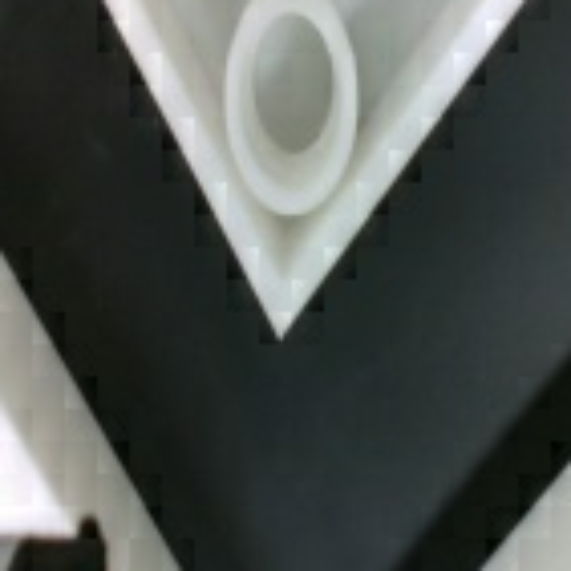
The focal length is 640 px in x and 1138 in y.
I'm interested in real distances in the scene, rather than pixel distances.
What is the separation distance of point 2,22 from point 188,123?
0.205 ft

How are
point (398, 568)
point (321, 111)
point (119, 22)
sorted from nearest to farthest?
point (119, 22) < point (321, 111) < point (398, 568)

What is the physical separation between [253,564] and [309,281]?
75 millimetres

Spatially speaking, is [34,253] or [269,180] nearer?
[269,180]

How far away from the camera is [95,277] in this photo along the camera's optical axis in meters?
0.195

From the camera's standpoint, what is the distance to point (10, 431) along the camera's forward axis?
0.175 meters

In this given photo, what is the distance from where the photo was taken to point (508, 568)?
0.663ft

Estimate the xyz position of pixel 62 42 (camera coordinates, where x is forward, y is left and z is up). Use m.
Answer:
(0.183, 0.062, 0.038)

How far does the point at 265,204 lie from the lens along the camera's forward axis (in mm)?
172

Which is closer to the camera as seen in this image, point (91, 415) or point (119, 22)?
point (119, 22)

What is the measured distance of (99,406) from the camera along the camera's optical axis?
0.667 ft

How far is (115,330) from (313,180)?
0.072 m

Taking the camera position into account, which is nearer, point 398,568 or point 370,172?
point 370,172

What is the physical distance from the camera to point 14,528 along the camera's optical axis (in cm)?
18.1

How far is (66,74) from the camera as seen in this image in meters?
0.184

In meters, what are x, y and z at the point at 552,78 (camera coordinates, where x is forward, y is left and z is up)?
(0.181, -0.078, 0.034)

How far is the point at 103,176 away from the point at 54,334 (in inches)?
1.27

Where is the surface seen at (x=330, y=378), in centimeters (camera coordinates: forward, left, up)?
(20.0, -1.4, -1.6)

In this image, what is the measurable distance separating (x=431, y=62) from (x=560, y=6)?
0.043m

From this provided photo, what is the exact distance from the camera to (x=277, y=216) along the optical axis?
176 mm

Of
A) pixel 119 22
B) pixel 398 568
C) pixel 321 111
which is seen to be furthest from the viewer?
pixel 398 568

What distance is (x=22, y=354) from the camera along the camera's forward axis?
0.187 metres

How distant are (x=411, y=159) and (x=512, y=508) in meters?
0.075
